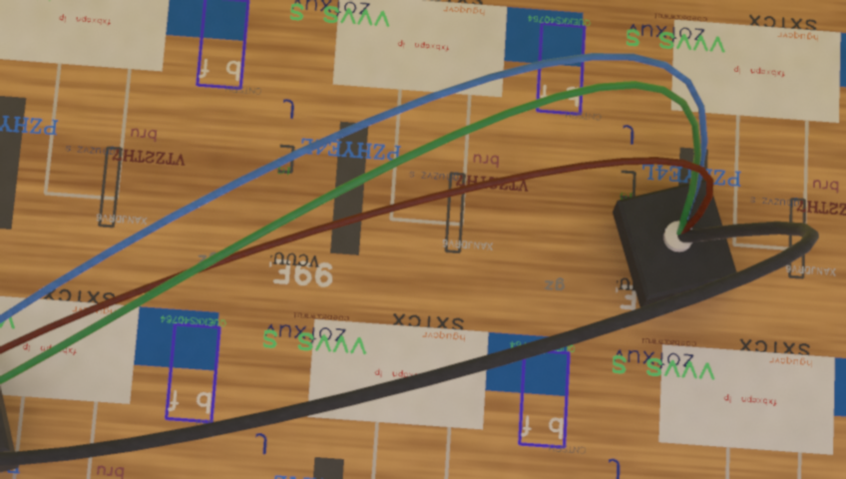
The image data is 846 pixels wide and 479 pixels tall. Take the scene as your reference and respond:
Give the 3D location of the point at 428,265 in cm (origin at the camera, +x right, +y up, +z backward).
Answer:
(0.3, -1.5, -142.3)

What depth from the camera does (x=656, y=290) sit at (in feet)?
4.587

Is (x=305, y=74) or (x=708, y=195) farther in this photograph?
(x=305, y=74)

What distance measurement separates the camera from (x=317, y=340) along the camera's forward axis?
140.8 centimetres

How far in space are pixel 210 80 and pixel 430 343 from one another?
0.642 feet

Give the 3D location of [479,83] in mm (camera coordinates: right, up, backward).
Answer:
(26, 73, -1207)

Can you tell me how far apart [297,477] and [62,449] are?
180mm

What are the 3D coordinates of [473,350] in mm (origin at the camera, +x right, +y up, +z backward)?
(28, -61, -1411)

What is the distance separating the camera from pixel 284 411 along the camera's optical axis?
1.209 metres

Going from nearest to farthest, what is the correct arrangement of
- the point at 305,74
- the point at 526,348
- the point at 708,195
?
the point at 526,348 < the point at 708,195 < the point at 305,74

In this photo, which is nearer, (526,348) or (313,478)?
(526,348)

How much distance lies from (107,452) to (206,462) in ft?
0.510

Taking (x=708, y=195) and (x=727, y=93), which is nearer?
(x=708, y=195)

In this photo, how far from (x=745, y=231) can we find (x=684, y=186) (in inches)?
2.95

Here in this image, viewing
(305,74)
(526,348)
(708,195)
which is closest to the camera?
(526,348)

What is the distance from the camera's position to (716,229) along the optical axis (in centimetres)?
137.4

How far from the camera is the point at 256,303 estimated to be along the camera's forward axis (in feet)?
4.633

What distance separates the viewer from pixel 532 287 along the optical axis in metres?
1.423

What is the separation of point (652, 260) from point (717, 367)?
0.231 feet

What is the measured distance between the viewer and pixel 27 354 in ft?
4.585

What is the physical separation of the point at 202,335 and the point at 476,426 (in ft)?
0.518

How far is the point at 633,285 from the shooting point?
56.13 inches

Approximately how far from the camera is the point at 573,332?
1195mm
